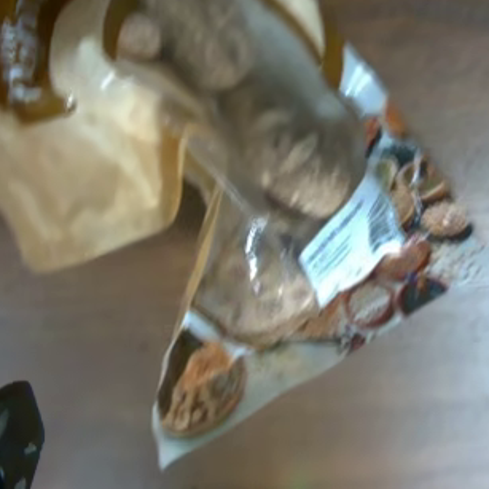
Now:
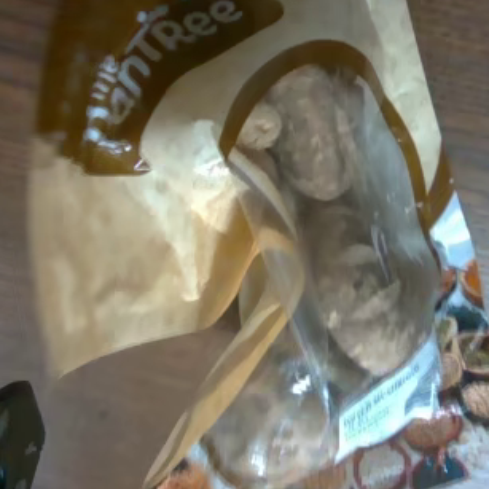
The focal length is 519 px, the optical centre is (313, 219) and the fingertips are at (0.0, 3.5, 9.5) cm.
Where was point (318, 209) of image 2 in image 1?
[229, 95]
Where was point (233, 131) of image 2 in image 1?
[111, 44]
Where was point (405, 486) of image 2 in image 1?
[394, 311]
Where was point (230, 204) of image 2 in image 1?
[151, 115]
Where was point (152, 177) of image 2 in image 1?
[79, 113]
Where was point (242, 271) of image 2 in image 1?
[179, 167]
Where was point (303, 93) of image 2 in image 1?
out of view
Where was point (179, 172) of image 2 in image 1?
[91, 96]
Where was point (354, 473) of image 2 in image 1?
[346, 313]
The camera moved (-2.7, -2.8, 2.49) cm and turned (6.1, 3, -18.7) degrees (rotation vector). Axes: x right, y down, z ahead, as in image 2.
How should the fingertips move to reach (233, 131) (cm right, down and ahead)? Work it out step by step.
Same point in image 1: (111, 44)
Lens distortion: small
Corrected for the turn = (111, 44) rotated by (-6.1, -3, 18.7) degrees = (145, 42)
Shift in y = 42 − 131 = -89 px
Pixels from centre = 42 − 219 = -177 px
Depth = (focal length × move down − pixels from centre × move ahead) ÷ shift = (519 × (-2.8) − (-177) × 2.49) ÷ (-89) = (-1453.2 − (-440.73)) ÷ (-89) = -1012.47 ÷ (-89) = 11.4 cm
Right of the camera = (x − centre x) × depth ÷ focal length = (233 − 313) × 11.4 ÷ 519 = -1.8 cm
Down from the camera = (y − centre y) × depth ÷ focal length = (131 − 219) × 11.4 ÷ 519 = -1.9 cm
Offset = (right, down, depth) − fingertips = (-1.8, -1.9, 11.4) − (0.0, 3.5, 9.5) = (-1.8, -5.4, 1.9) cm
If I closed now, would that point be between the fingertips? no
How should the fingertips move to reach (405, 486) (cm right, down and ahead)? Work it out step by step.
Same point in image 1: (394, 311)
Lens distortion: small
Corrected for the turn = (394, 311) rotated by (-6.1, -3, 18.7) degrees = (325, 385)
Shift in y = 385 − 486 = -101 px
Pixels from centre = 385 − 219 = 166 px
Depth = (focal length × move down − pixels from centre × move ahead) ÷ shift = (519 × (-2.8) − 166 × 2.49) ÷ (-101) = (-1453.2 − 413.34) ÷ (-101) = -1866.54 ÷ (-101) = 18.5 cm
Right of the camera = (x − centre x) × depth ÷ focal length = (405 − 313) × 18.5 ÷ 519 = 3.3 cm
Down from the camera = (y − centre y) × depth ÷ focal length = (486 − 219) × 18.5 ÷ 519 = 9.5 cm
Offset = (right, down, depth) − fingertips = (3.3, 9.5, 18.5) − (0.0, 3.5, 9.5) = (3.3, 6.0, 9.0) cm
If I closed now, would that point be between the fingertips? no
